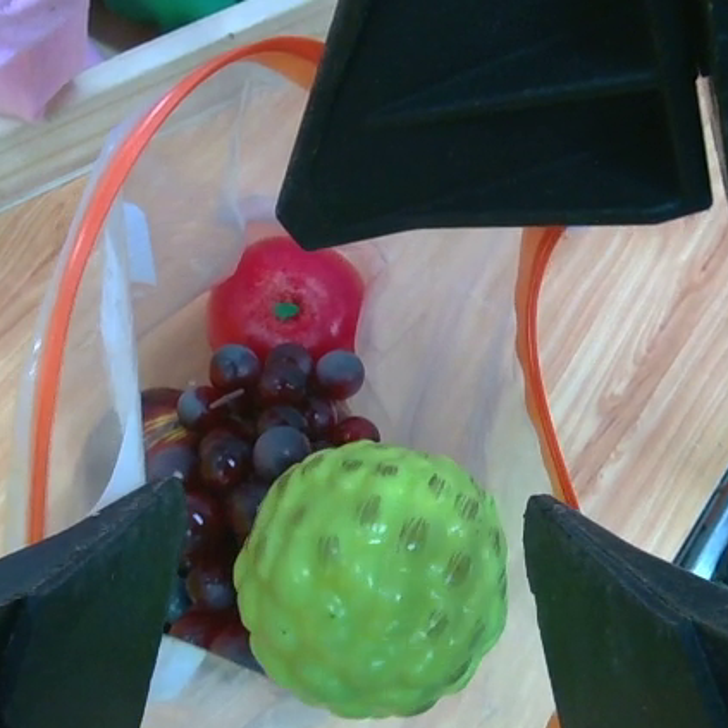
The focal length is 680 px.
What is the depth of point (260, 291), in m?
0.294
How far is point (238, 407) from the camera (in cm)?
25.9
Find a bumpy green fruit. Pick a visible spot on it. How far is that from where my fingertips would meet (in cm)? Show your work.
Where the fingertips would meet: pixel (351, 503), depth ~ 14.9 cm
Bumpy green fruit: pixel (369, 572), depth ~ 15.6 cm
Ahead = object depth - fingertip depth = 15.6 - 14.9 = 0.7 cm
Right of the fingertips ~ 0.4 cm
Down from the fingertips ~ 1.7 cm
Straight-line distance = sqrt(ahead**2 + right**2 + down**2) = sqrt(0.7**2 + 0.4**2 + 1.7**2) = 1.9 cm
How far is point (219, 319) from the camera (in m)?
0.299
